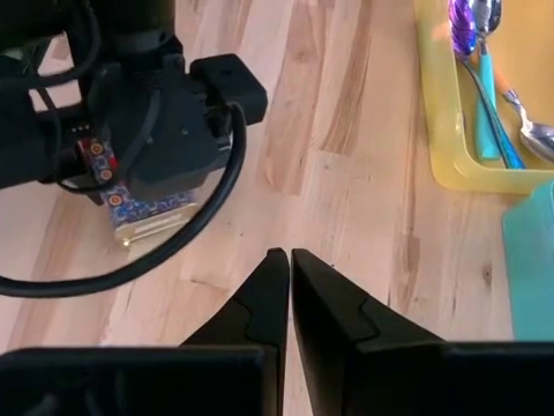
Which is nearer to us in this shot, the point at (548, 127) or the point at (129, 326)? the point at (129, 326)
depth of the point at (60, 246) approx. 30.8 centimeters
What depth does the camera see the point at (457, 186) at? approx. 33.9 centimeters
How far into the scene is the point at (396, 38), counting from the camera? approx. 39.8 centimeters
